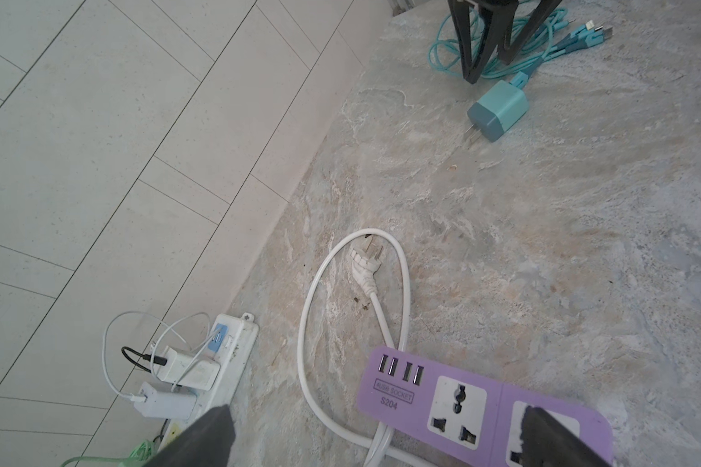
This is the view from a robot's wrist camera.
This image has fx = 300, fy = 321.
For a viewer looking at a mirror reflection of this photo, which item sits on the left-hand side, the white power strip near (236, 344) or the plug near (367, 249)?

the plug

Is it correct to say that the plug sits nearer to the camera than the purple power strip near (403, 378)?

no

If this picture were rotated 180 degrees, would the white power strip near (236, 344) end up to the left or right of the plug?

right

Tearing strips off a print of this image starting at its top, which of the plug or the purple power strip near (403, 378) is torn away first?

the plug

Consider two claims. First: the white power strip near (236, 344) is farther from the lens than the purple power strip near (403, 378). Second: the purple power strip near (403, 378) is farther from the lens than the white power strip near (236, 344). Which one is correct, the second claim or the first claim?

the first claim

